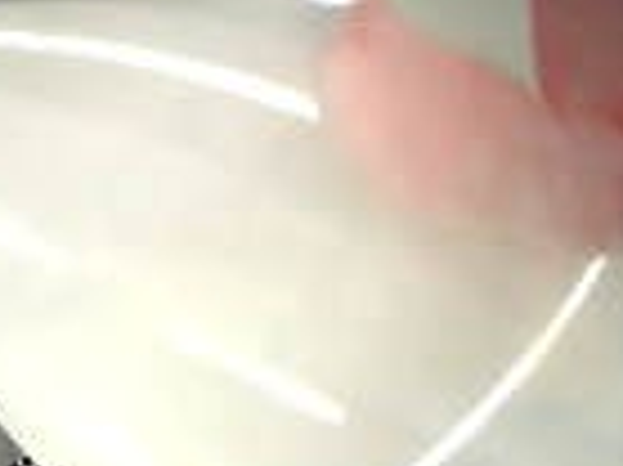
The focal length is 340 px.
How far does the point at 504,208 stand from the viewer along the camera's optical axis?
0.374 feet

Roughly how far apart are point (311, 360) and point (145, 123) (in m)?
0.113

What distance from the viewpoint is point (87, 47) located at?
0.388 ft

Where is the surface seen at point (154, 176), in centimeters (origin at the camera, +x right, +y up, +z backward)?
(-5.9, 2.4, -12.2)

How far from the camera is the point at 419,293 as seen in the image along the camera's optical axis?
11.9cm

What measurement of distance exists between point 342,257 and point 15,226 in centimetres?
15.8

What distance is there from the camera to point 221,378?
0.129m

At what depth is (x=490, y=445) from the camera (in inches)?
4.80

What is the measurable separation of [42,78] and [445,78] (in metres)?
0.165

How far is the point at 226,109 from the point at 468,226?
9.2 cm

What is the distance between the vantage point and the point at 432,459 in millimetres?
125

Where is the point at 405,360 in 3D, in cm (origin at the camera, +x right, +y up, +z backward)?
(3.7, -4.6, -12.2)

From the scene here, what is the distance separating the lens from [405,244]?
0.118 metres

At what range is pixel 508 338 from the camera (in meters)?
0.118

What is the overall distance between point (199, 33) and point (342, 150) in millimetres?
68

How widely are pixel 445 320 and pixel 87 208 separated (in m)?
0.150

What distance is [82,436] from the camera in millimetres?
141

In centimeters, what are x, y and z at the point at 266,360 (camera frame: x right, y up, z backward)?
(-1.6, -5.0, -12.6)
